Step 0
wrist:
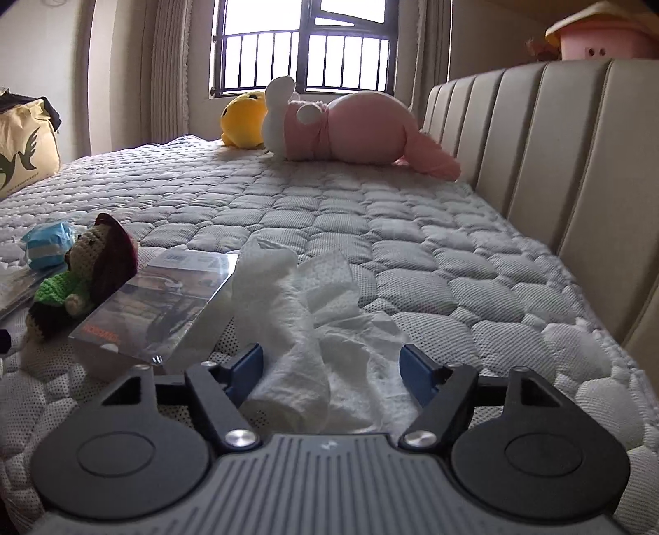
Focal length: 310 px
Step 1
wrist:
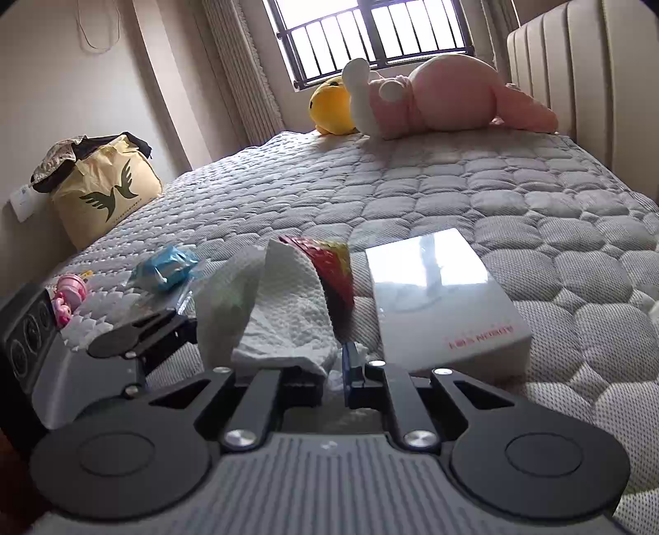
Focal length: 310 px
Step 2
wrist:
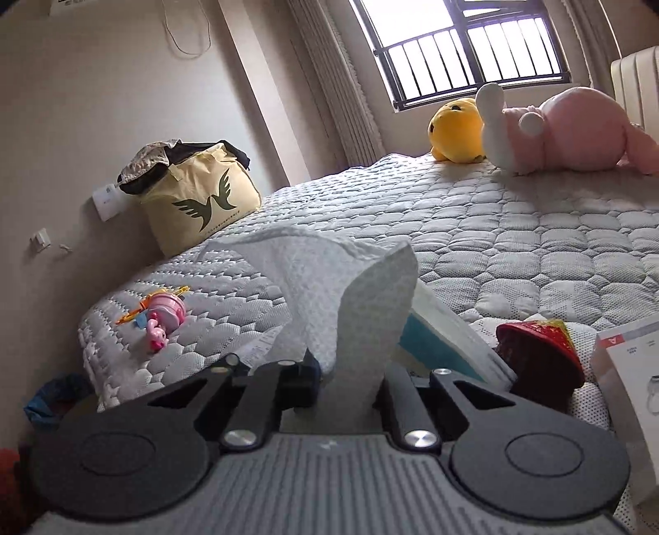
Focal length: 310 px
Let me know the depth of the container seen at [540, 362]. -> 15.1 centimetres
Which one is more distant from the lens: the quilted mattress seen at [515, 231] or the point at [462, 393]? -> the quilted mattress seen at [515, 231]
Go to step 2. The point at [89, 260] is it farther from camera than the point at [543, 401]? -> yep
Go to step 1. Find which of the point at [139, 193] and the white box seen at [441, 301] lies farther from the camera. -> the point at [139, 193]
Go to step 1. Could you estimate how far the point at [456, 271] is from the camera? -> 18.8 centimetres
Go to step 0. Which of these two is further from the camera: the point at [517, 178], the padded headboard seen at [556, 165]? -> the point at [517, 178]
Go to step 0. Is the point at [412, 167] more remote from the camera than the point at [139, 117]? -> nope
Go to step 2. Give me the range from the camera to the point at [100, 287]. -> 115.3 centimetres
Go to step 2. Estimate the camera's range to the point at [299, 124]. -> 204.7 centimetres
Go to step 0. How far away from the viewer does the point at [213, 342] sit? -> 17.2 centimetres
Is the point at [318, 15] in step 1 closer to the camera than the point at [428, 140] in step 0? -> nope
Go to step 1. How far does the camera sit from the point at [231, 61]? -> 184.6 centimetres
